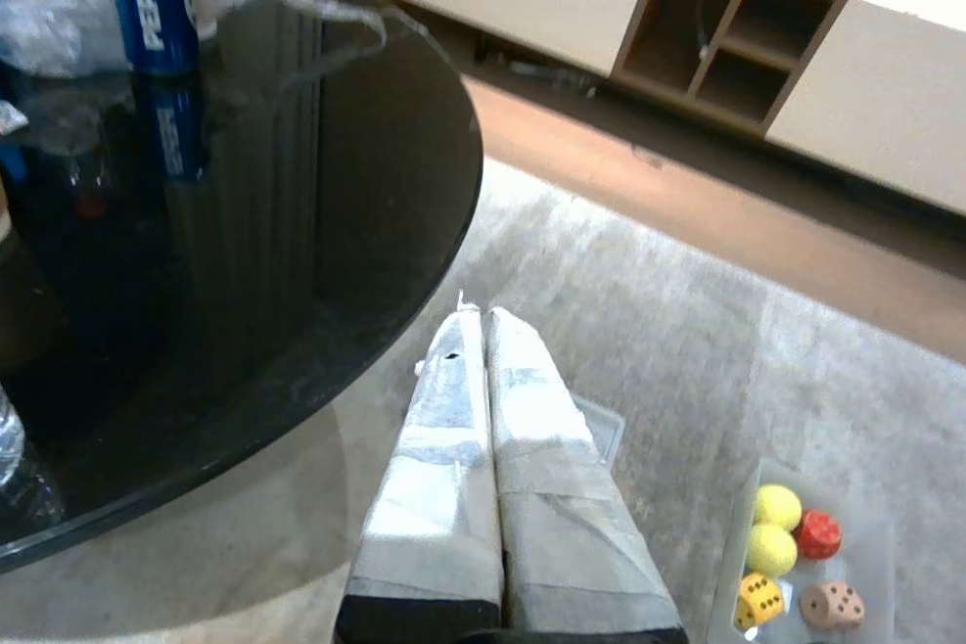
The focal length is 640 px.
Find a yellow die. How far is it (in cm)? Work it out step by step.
Location: (759, 608)
Endpoints: (759, 573), (759, 624)
Apparent size = 624 - 573 = 51 px
True size: about 5.9 cm
Depth = focal length * true size / apparent size = 640 * 5.9 / 51 = 74.0 cm
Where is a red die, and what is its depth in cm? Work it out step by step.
Location: (819, 536)
Endpoints: (817, 510), (817, 559)
Apparent size = 559 - 510 = 49 px
True size: about 6.4 cm
Depth = focal length * true size / apparent size = 640 * 6.4 / 49 = 83.6 cm
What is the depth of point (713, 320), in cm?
115.3
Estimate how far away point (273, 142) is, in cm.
53.7
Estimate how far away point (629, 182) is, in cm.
143.0
